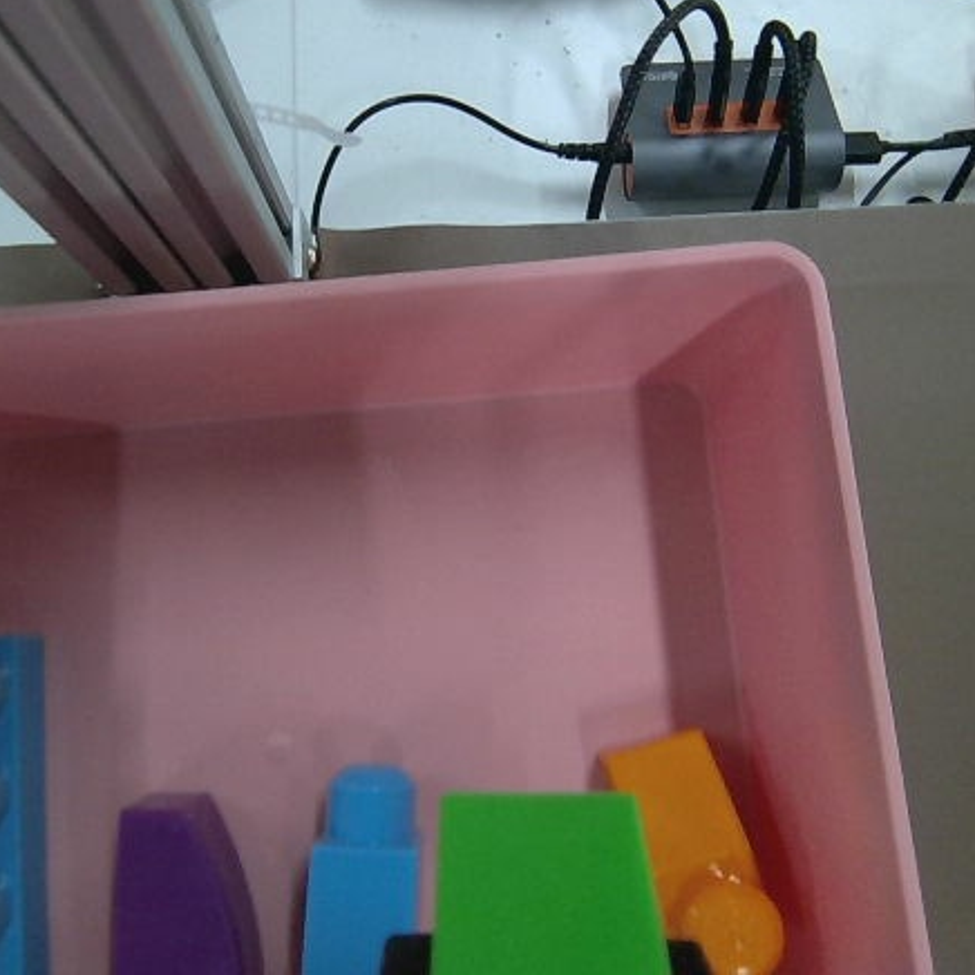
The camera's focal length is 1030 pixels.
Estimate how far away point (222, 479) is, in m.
0.35
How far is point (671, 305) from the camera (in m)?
0.29
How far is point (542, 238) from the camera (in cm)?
37.3
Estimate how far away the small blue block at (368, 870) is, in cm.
30.0
